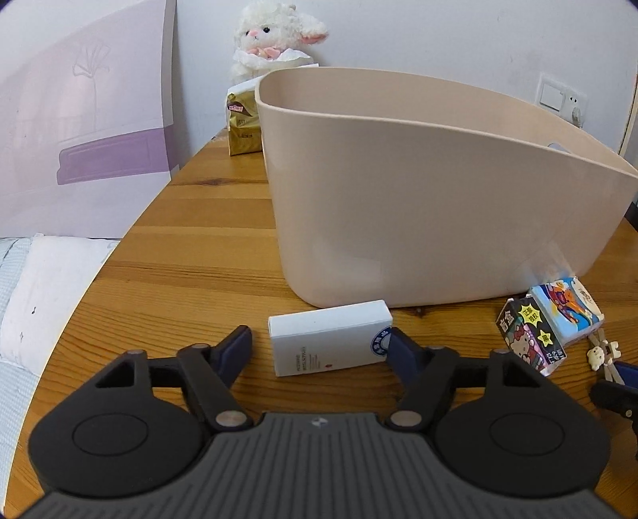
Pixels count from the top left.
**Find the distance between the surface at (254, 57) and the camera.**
~0.383m

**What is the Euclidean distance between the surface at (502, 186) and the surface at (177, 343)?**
~0.191m

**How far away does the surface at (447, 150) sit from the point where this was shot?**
~0.097m

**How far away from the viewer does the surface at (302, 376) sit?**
~0.150m

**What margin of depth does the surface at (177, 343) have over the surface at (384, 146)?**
~0.063m

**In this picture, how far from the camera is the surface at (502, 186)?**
~0.108m

